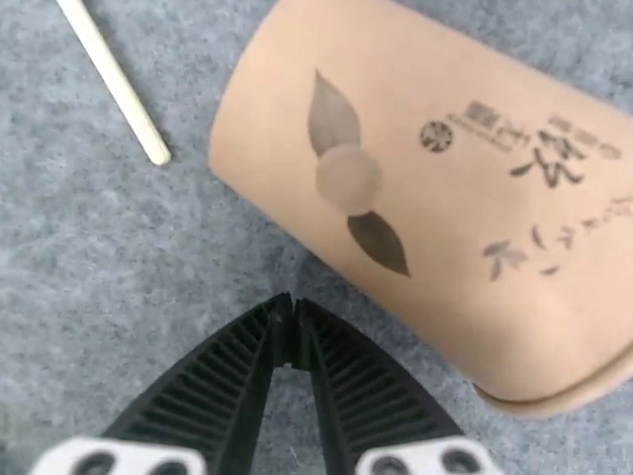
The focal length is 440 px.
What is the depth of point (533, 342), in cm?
8.0
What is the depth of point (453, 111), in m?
0.079
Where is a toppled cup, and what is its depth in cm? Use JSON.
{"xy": [445, 198], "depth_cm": 7.9}
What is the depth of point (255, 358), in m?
0.099
